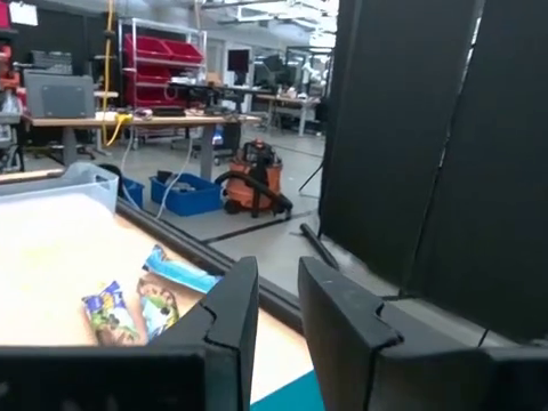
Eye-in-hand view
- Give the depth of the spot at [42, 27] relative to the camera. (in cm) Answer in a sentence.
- The spot at [42, 27] sits 317.4 centimetres from the camera.
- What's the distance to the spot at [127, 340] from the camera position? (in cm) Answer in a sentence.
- The camera sees the spot at [127, 340] at a depth of 30.6 centimetres.
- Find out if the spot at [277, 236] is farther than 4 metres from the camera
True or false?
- False.
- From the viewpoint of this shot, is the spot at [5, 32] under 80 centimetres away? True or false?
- False.
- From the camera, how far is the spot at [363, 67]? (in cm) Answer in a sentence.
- The spot at [363, 67] has a depth from the camera of 226.3 centimetres.
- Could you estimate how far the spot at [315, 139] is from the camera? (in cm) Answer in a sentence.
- The range from the camera to the spot at [315, 139] is 581.1 centimetres.
